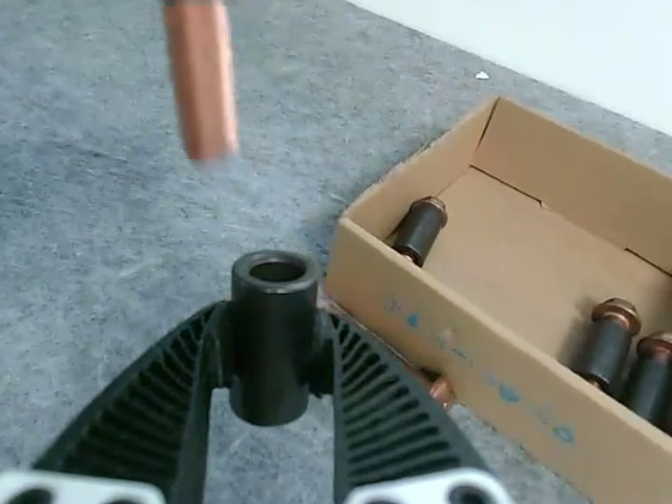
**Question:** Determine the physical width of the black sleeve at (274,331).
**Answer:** roughly 19 millimeters

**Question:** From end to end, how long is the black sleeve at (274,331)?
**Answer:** roughly 38 millimeters

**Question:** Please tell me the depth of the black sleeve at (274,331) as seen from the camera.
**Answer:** roughly 108 millimeters

